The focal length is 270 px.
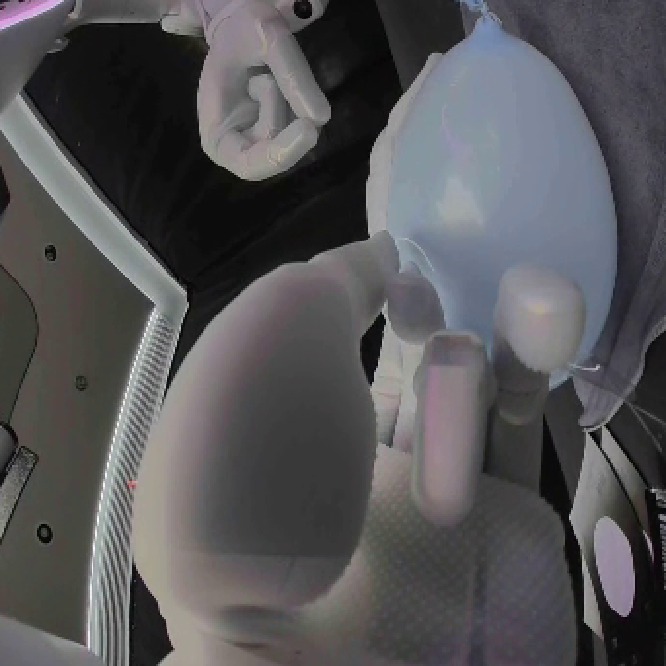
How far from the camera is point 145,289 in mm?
1270

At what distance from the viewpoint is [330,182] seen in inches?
44.39

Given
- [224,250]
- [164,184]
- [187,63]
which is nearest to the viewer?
[187,63]

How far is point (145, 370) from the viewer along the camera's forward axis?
1246 mm

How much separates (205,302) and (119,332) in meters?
0.502

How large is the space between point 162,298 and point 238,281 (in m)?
0.509

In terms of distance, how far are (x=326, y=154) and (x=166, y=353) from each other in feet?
3.989

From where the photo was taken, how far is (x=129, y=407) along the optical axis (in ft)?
3.760

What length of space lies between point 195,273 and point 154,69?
0.967 m

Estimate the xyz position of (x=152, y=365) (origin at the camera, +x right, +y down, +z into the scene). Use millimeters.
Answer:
(-1006, 150, 1287)

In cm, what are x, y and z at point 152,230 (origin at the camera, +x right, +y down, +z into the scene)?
(-97.6, -43.5, 120.4)

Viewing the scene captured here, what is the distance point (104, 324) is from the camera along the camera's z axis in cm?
106.5

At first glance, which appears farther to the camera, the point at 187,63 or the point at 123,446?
the point at 123,446

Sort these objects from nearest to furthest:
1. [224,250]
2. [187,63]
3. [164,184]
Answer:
[187,63] < [164,184] < [224,250]

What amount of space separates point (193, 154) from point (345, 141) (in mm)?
649

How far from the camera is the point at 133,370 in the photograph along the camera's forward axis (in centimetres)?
118.0

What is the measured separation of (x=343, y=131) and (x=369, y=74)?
0.212m

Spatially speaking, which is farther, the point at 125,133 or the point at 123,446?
the point at 123,446

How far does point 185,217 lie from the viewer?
3.850ft

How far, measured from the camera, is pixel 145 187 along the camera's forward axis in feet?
3.340

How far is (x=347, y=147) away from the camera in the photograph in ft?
3.228

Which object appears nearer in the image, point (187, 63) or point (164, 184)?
point (187, 63)

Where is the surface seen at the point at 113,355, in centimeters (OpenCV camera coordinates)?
(-113.4, 10.2, 110.3)
